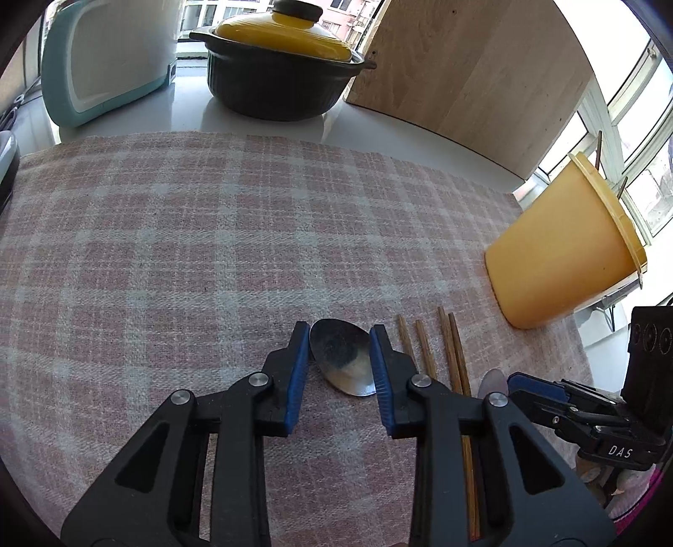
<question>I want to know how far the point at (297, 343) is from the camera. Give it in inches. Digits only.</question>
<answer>3.9</answer>
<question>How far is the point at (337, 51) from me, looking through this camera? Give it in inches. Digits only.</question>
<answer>7.1</answer>
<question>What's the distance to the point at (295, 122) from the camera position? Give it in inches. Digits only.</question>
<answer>9.1</answer>
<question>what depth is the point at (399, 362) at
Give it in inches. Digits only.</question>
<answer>3.5</answer>
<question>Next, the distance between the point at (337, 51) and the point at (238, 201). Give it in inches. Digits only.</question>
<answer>6.8</answer>
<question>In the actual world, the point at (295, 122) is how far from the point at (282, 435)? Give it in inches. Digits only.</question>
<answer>10.2</answer>
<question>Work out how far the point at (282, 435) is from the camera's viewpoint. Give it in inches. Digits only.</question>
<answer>2.5</answer>
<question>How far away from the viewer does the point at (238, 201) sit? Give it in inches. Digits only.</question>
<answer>6.0</answer>
